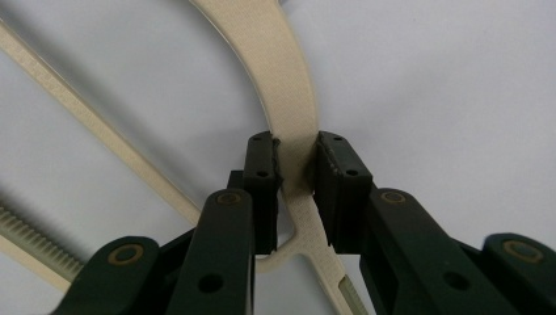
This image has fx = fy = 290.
> Identify the one closer to the camera: the spot at pixel (114,127) or the spot at pixel (396,219). Tell me briefly.
The spot at pixel (396,219) is the nearer one.
> Identify the one closer to the camera: the spot at pixel (521,104) or the spot at pixel (196,34). Tell me briefly.
The spot at pixel (196,34) is the nearer one.
> Identify the one closer to the camera: the spot at pixel (409,145) or the spot at pixel (100,74). Tell me briefly.
The spot at pixel (100,74) is the nearer one.
